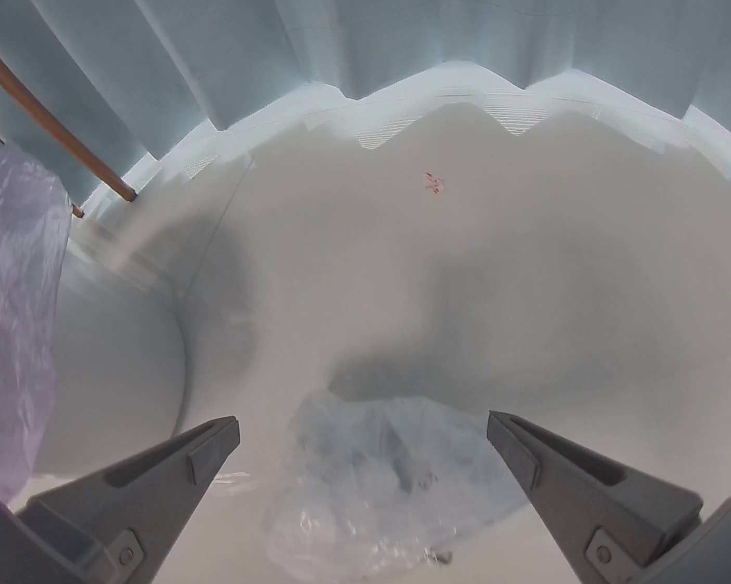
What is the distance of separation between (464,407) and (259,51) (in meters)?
0.454

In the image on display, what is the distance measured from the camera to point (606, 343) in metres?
0.130

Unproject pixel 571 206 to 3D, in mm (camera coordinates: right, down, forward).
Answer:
(162, -67, 174)

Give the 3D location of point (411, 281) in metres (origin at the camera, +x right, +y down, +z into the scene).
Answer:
(0.031, -0.007, 0.181)

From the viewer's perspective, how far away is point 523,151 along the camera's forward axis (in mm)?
207

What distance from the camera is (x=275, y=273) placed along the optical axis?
0.734ft

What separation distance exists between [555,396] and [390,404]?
0.095 meters

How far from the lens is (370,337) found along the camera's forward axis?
173 mm

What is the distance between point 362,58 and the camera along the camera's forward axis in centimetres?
24.2

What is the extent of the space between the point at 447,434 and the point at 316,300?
0.417 feet

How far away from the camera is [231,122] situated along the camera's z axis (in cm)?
33.2

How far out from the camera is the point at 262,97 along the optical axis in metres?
0.323

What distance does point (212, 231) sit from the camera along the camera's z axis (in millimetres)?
281

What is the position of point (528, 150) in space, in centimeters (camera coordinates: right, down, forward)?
(14.9, -12.9, 20.5)

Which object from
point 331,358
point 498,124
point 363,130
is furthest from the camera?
point 363,130

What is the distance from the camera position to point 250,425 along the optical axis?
0.562ft

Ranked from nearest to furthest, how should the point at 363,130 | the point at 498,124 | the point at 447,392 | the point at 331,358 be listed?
1. the point at 447,392
2. the point at 331,358
3. the point at 498,124
4. the point at 363,130

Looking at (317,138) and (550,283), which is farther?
(317,138)

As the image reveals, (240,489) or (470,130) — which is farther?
(470,130)

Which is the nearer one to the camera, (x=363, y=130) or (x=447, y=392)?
(x=447, y=392)

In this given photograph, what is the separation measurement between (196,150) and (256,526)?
550 millimetres

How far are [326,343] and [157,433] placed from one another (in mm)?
160

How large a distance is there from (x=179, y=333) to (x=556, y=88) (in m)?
0.513
